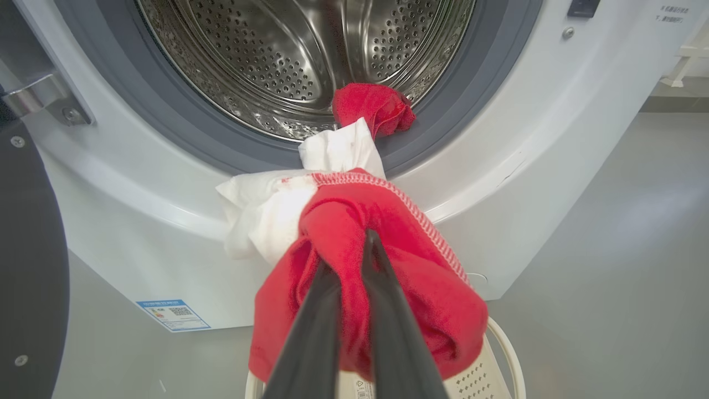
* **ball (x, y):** not in view
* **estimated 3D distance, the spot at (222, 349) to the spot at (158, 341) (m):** 0.114
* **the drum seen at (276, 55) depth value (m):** 0.479
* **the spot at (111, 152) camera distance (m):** 0.213
